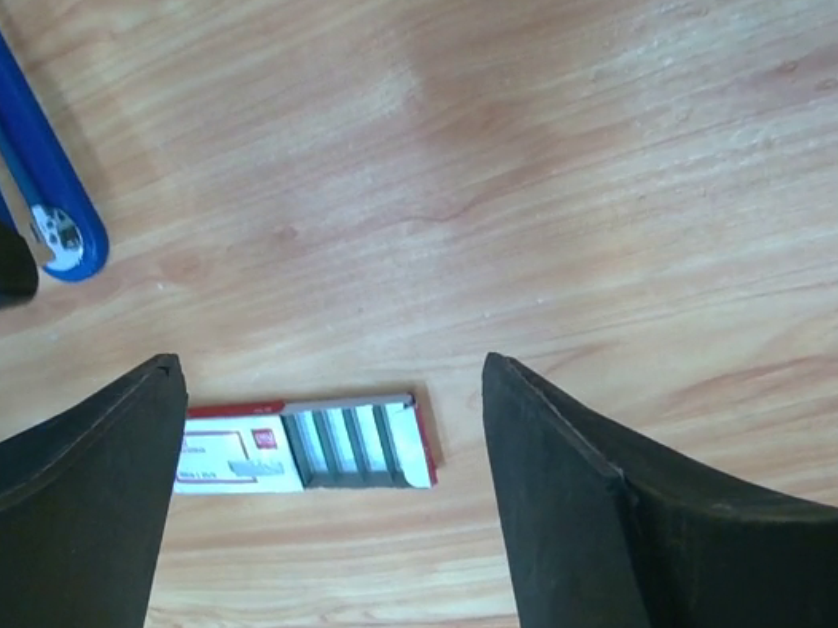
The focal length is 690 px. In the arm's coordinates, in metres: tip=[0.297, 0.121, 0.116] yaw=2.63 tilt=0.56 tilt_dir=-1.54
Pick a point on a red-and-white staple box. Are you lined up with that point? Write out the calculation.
Red-and-white staple box: pixel (301, 445)
Spot straight below the gripper: (411, 228)
Gap right in the picture ≈ -0.042 m
Gap up in the picture ≈ -0.096 m
Picture right, in the arm's axes = (cos(yaw), sin(yaw)) = (cos(2.63), sin(2.63)) = (-0.872, 0.490)
Picture up, in the arm's axes = (-sin(yaw), cos(yaw)) = (-0.490, -0.872)
Move = gap right × picture right + gap up × picture up = -0.042 × (-0.872, 0.490) + (-0.096) × (-0.490, -0.872) = (0.084, 0.063) m
Target = tip + move = (0.297, 0.121) + (0.084, 0.063) = (0.381, 0.184) m
Length of the move = √(0.084² + 0.063²) = 0.105 m
Lined up (within 0.02 m)? 0.105 ≥ 0.02, so no
